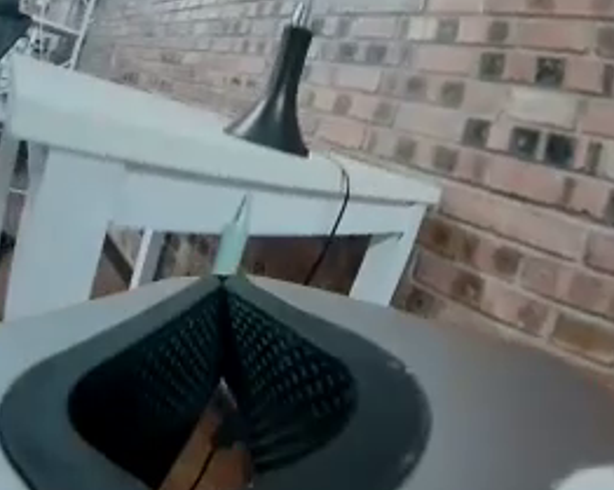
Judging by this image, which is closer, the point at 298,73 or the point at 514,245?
the point at 298,73

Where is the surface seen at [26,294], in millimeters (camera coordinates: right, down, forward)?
(-177, 47, 199)

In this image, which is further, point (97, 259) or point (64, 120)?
point (97, 259)

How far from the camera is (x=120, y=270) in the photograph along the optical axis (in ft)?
4.487

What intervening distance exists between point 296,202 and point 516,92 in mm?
451

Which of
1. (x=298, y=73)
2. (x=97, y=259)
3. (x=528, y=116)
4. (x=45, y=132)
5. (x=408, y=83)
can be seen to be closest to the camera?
(x=45, y=132)

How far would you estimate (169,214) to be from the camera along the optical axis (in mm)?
253

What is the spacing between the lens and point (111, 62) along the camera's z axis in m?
1.609

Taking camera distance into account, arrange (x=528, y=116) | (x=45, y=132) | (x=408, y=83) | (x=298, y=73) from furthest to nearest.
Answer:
(x=408, y=83)
(x=528, y=116)
(x=298, y=73)
(x=45, y=132)

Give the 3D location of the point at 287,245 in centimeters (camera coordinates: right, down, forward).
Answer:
(-4.5, 0.1, 84.4)

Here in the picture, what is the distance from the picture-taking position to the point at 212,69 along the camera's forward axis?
40.20 inches

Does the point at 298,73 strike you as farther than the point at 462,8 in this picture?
No

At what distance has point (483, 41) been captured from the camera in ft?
1.806

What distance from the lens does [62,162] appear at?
17.4 centimetres

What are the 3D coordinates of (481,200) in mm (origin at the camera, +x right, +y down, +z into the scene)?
(292, -59, 595)

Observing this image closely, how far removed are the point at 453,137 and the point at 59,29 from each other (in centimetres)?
279.2

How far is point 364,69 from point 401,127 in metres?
0.159

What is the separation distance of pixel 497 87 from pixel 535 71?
6.8 centimetres

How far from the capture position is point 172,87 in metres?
1.177

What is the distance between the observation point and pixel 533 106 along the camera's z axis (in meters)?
0.525

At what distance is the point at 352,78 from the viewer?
720 mm

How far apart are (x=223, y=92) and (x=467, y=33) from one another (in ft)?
2.327

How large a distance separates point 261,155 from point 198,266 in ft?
2.725
